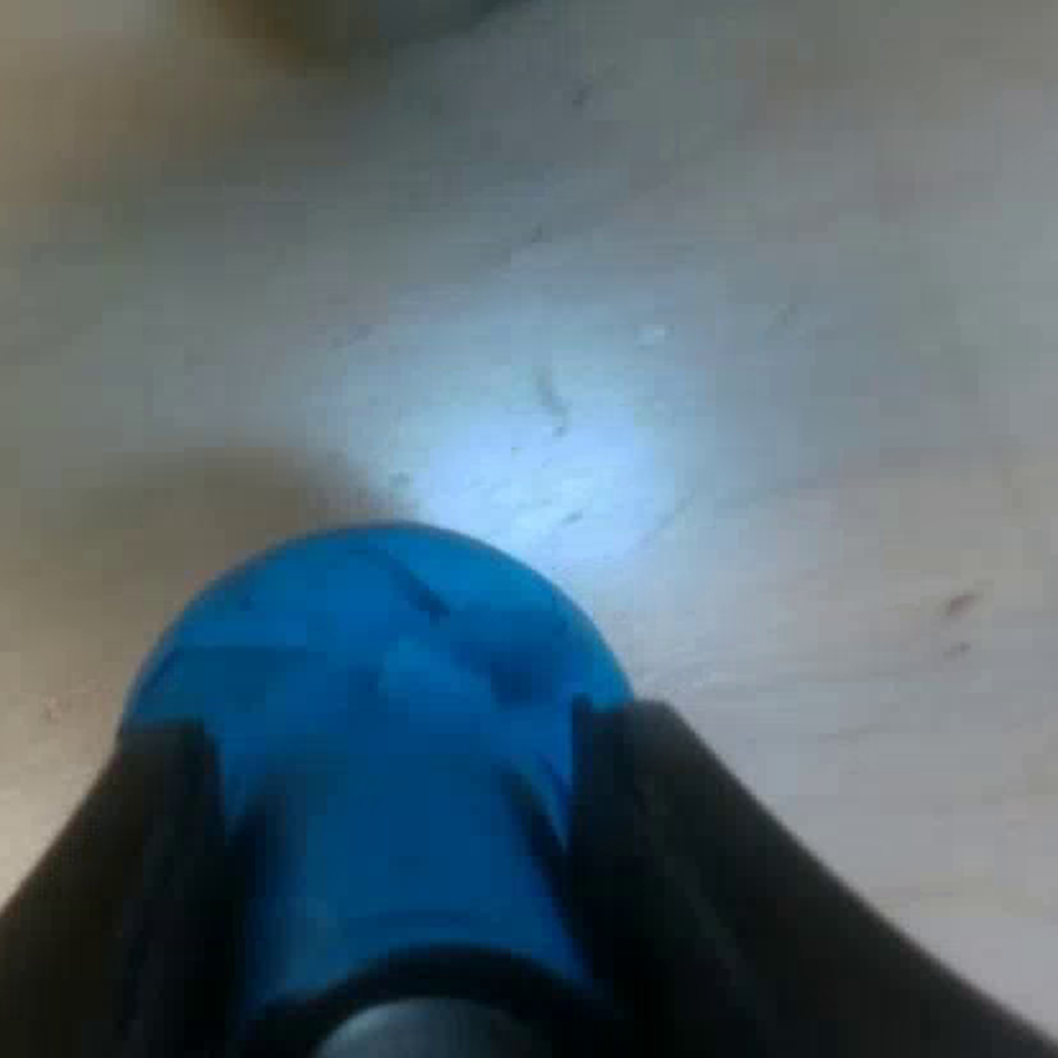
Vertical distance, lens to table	19 cm
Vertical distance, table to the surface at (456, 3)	2 cm
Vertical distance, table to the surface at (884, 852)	0 cm
